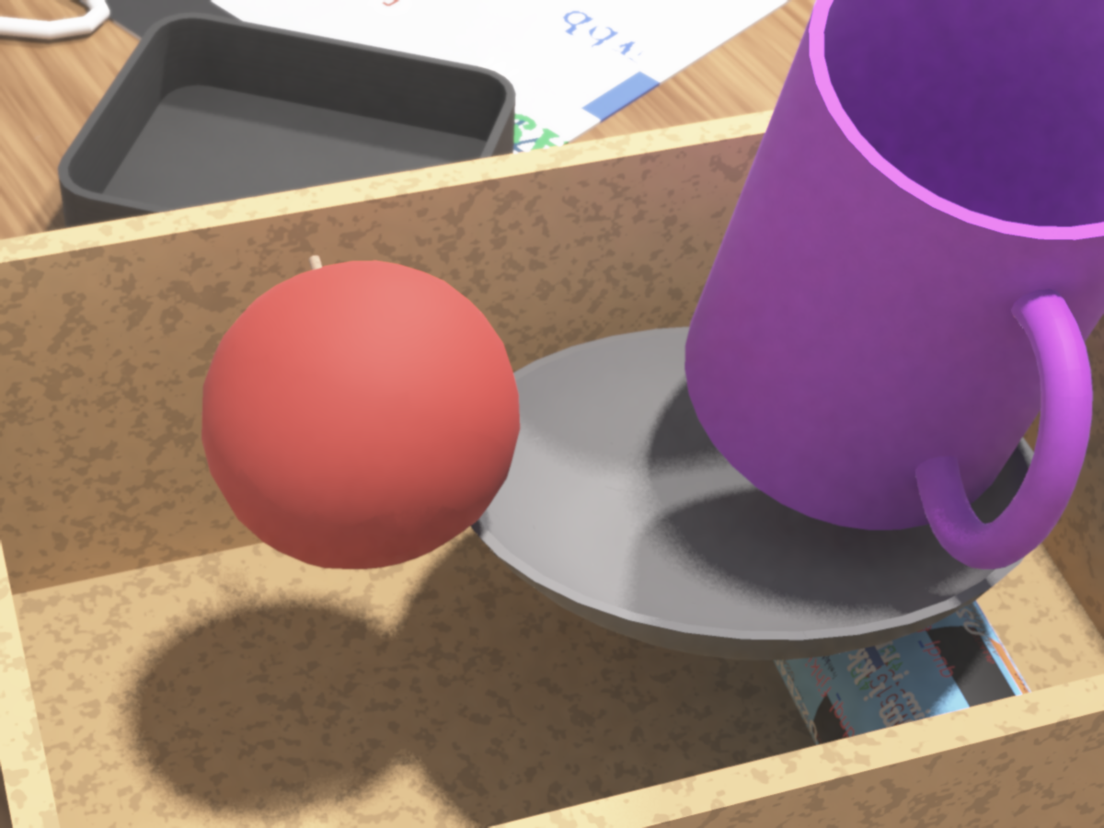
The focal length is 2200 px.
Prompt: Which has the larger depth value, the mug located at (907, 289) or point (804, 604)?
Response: Point (804, 604) is further away.

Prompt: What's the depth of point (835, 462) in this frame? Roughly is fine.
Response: Roughly 50 centimetres.

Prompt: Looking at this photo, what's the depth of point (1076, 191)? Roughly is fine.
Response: That's 50 centimetres.

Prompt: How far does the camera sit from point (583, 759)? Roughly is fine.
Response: 57 centimetres, roughly.

